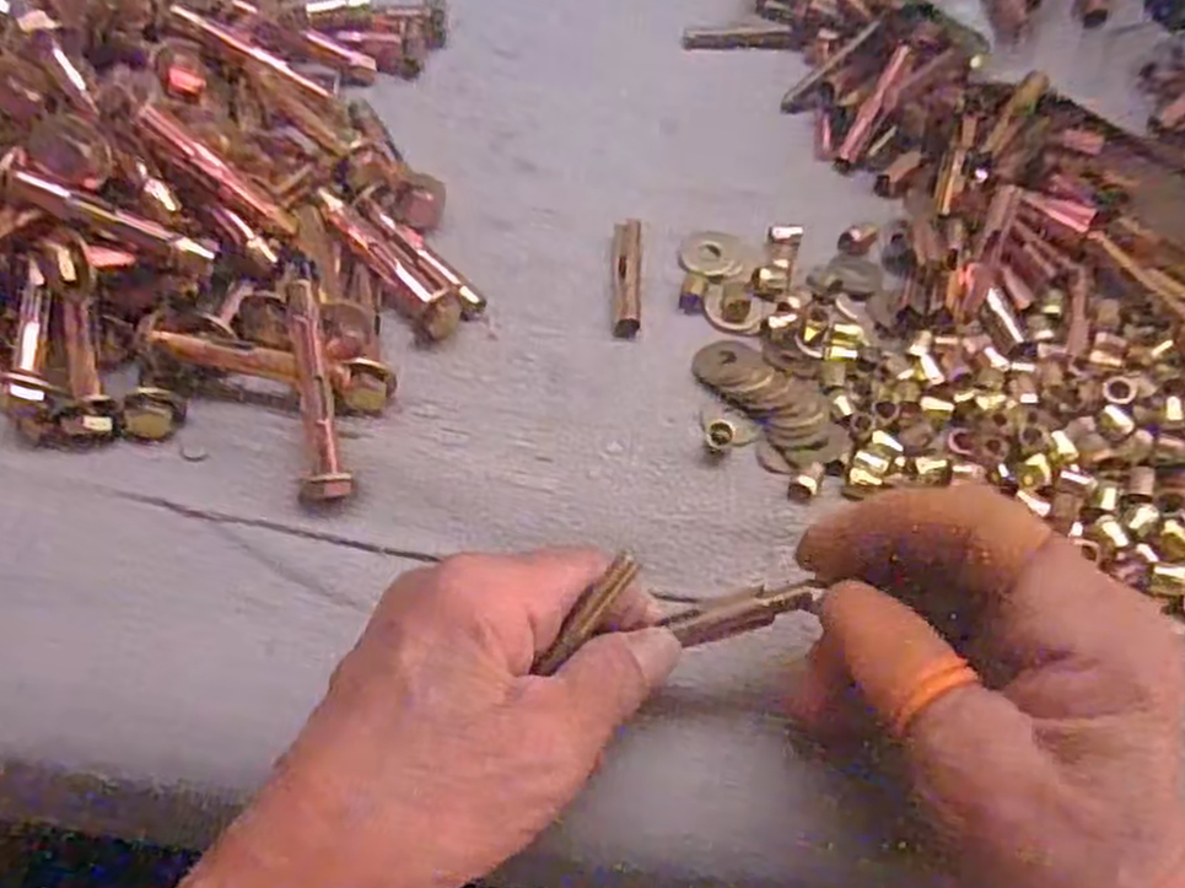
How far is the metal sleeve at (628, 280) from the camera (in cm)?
33.2
